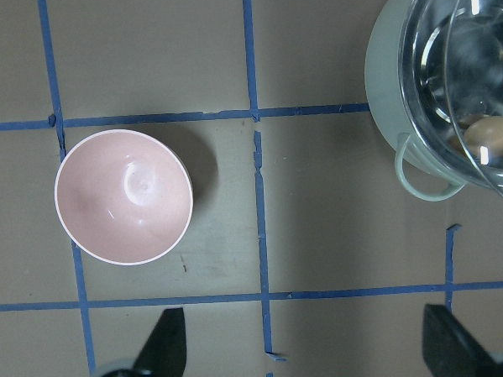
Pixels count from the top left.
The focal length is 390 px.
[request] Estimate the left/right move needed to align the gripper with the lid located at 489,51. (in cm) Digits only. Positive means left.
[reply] -22.0
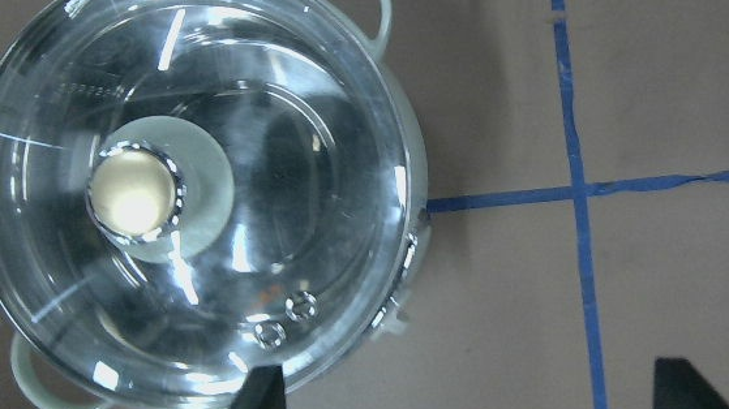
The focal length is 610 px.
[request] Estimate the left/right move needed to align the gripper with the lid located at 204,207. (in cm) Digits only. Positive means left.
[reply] +11.3
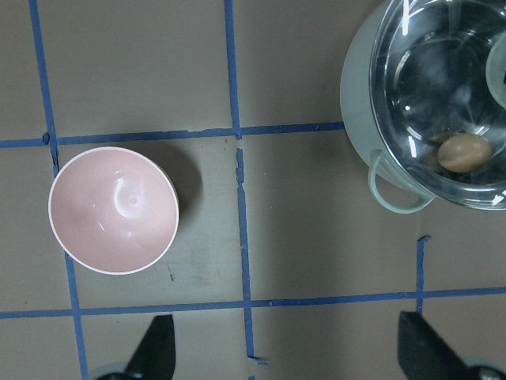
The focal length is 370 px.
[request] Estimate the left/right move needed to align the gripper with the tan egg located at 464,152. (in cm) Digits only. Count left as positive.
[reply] -19.2
